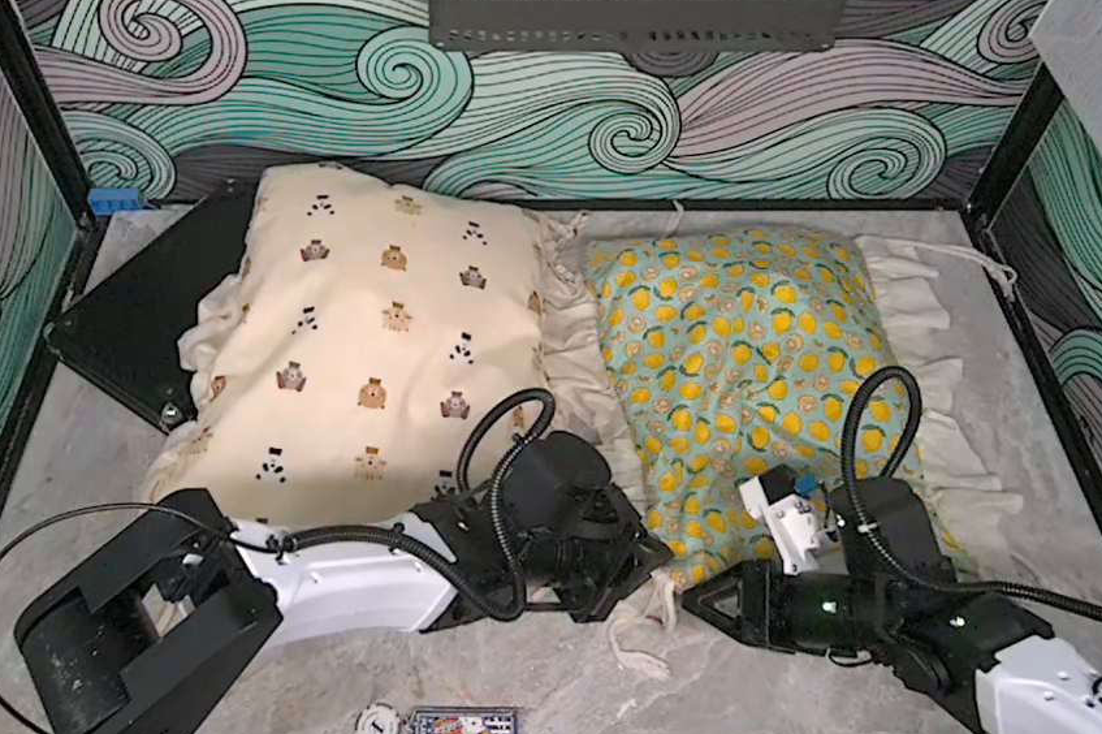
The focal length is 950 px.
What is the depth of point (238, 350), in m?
0.93
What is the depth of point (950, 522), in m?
0.91
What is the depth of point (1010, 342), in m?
1.10
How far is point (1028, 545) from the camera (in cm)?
93.8
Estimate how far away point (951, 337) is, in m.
1.09
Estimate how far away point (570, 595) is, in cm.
78.4
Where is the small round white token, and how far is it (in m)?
(376, 726), 0.824 m
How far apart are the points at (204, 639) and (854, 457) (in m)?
0.46
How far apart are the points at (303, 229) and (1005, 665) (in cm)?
72.5
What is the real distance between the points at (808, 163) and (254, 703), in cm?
91.2
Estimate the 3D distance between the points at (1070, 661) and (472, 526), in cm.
39.1
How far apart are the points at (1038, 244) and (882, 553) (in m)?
0.70
